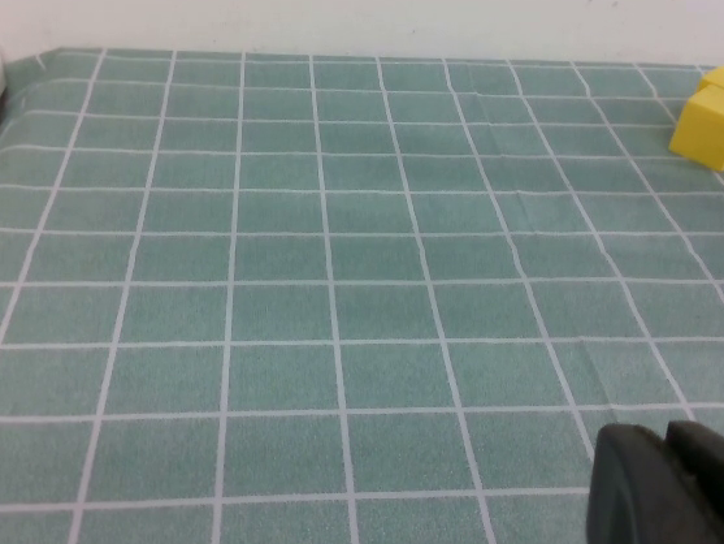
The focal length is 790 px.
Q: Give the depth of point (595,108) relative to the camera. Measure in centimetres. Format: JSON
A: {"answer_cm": 55.5}
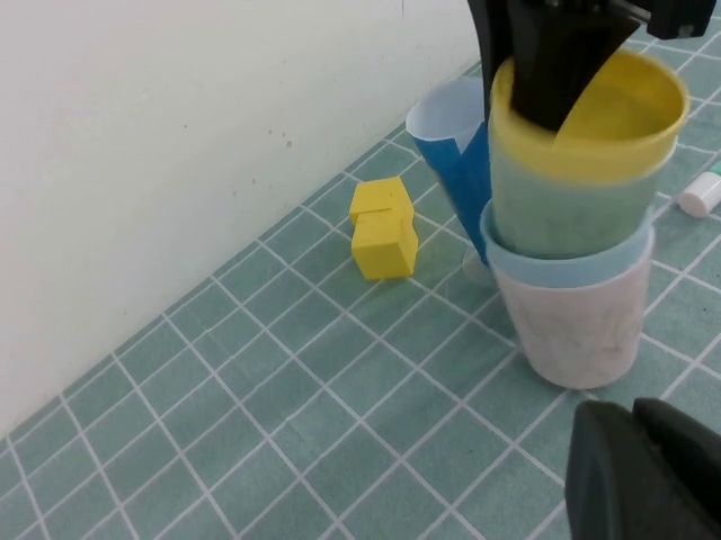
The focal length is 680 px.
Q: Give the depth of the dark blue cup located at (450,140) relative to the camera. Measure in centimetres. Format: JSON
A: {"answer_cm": 37.4}
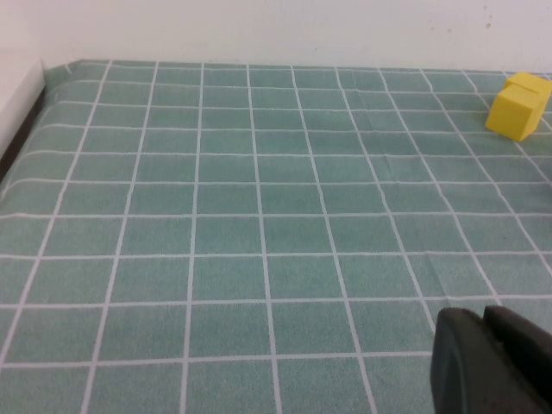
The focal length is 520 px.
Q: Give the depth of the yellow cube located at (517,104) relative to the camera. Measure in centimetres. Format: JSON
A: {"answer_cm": 48.1}
